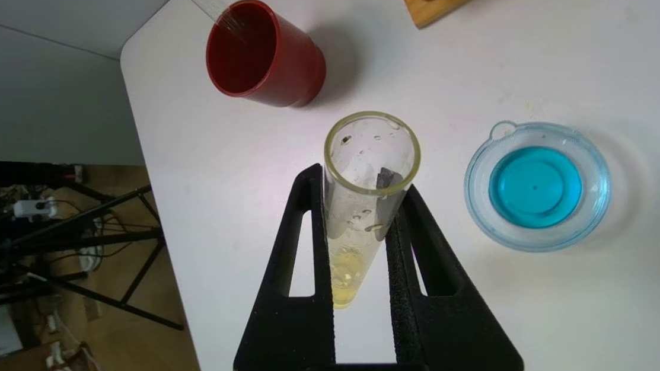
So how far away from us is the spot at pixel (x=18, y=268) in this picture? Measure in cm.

116.0

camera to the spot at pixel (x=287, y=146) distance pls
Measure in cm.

41.4

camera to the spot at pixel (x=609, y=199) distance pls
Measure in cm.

27.7

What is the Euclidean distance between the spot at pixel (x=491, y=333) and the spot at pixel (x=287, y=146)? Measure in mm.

356

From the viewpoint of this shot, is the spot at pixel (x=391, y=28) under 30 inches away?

Yep

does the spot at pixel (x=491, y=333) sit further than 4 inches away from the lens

Nope

